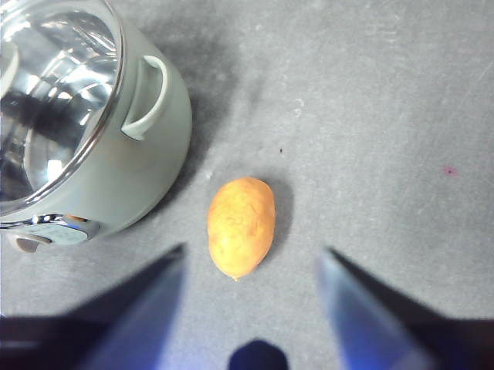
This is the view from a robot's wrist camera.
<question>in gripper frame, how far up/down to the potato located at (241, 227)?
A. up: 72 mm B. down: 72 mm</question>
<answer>B. down: 72 mm</answer>
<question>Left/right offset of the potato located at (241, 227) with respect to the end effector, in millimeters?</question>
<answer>left: 10 mm</answer>
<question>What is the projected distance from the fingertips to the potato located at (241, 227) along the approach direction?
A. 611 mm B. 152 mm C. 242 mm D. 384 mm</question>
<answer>B. 152 mm</answer>
